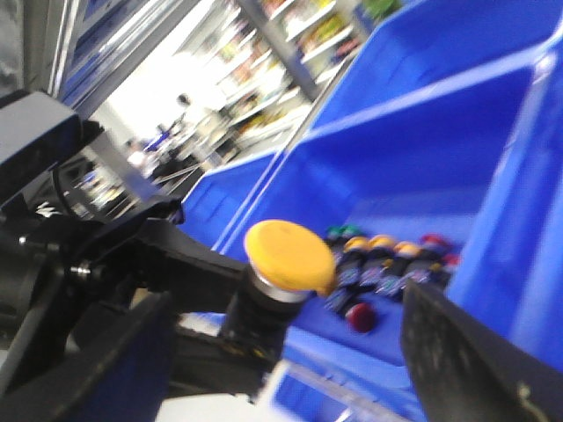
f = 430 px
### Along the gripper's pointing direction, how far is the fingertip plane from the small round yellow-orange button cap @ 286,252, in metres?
0.04 metres

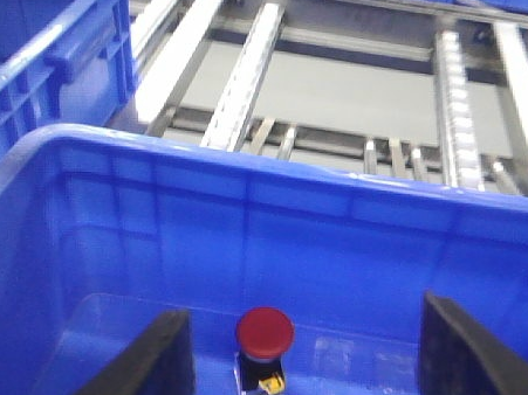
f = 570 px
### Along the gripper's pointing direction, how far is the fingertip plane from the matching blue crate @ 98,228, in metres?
0.29 metres

